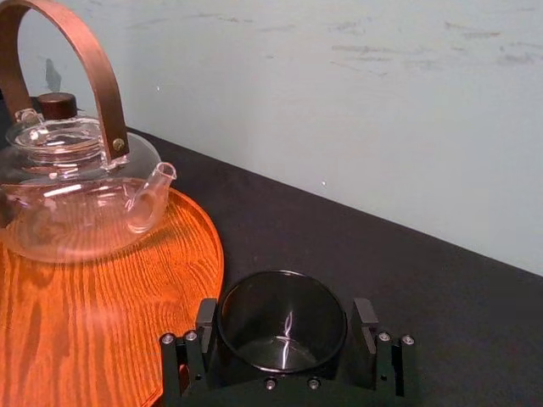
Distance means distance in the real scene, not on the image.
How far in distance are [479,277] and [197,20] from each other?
42.6cm

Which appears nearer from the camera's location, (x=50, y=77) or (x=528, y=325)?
(x=528, y=325)

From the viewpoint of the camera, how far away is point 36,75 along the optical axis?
75.2 centimetres

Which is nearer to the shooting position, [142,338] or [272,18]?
[142,338]

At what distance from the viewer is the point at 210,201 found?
0.383 metres

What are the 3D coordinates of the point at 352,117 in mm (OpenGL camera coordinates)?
(82, 95, -347)

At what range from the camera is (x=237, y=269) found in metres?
0.286

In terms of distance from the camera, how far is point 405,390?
134 millimetres

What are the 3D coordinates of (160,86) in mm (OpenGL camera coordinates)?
(-172, 187, -509)

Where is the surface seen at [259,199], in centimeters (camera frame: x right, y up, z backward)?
(-1.7, 1.1, -39.1)

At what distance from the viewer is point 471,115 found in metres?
0.284

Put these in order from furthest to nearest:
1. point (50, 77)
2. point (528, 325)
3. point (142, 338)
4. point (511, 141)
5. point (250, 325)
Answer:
point (50, 77) > point (511, 141) > point (528, 325) > point (142, 338) > point (250, 325)

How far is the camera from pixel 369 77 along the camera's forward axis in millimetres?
321

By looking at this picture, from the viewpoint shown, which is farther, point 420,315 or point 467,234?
point 467,234

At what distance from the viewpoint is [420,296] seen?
10.51 inches

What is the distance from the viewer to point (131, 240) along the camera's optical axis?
27.9 centimetres

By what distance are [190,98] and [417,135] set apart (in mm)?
316

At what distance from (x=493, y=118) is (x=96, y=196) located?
1.070 feet

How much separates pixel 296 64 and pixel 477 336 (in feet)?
0.993

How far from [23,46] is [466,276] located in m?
0.943

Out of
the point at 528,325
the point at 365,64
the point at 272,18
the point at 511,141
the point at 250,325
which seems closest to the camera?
the point at 250,325

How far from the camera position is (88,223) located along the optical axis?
0.845 feet

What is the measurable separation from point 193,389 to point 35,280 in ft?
0.655
